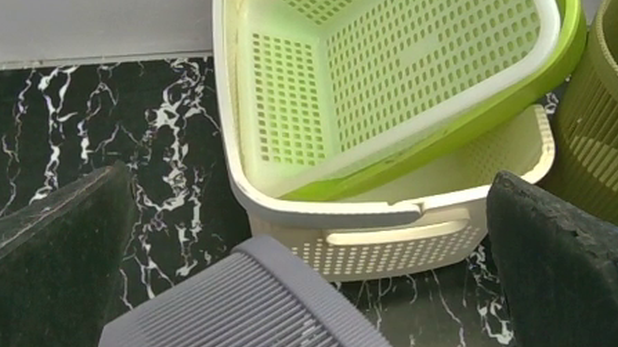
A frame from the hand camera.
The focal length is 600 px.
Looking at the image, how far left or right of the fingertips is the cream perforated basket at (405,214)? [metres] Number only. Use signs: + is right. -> 0.068
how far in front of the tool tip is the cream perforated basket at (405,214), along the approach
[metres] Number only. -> 0.142
